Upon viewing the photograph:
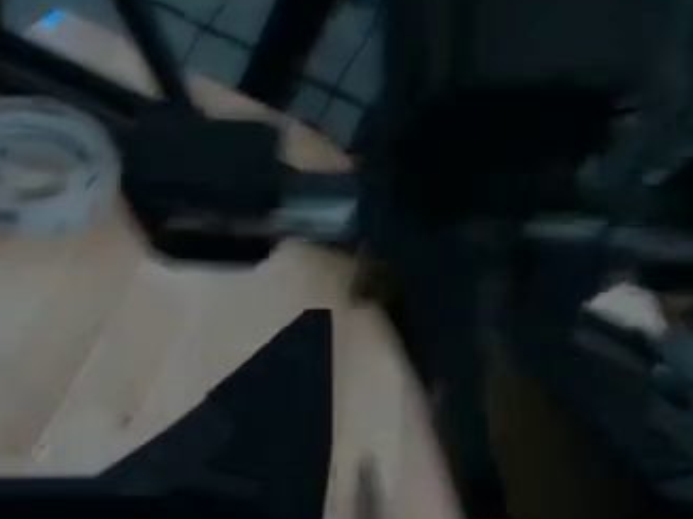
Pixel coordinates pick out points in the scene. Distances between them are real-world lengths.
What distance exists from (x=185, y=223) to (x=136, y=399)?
284mm

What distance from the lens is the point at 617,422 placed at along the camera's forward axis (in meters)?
0.07

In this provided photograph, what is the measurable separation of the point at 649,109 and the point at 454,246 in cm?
5.8

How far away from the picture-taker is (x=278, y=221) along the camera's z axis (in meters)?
0.18

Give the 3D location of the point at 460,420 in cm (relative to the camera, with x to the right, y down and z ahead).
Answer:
(2.8, 3.9, 17.0)

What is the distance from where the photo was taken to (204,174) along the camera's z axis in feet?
0.55

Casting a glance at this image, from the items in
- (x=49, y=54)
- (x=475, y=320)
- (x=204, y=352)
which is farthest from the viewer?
(x=49, y=54)

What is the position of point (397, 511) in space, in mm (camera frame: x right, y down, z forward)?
(32, 161, 451)

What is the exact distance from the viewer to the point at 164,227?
0.17 metres

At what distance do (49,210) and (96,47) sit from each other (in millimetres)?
260

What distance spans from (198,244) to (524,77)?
0.299 feet

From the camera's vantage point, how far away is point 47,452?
37.3 cm

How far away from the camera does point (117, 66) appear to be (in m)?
0.65

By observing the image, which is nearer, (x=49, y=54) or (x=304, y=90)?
(x=49, y=54)

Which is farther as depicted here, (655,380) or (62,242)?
(655,380)

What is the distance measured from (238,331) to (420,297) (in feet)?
1.12

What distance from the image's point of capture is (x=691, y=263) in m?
0.19

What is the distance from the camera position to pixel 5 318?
417mm

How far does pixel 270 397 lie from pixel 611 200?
0.14 m

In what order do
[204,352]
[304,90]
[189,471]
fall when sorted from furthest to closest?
[304,90] > [204,352] > [189,471]

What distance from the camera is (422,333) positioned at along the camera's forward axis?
6.91 inches

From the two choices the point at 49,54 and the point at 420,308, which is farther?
the point at 49,54

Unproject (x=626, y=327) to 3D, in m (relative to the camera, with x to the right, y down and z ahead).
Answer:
(0.287, 0.069, 0.712)
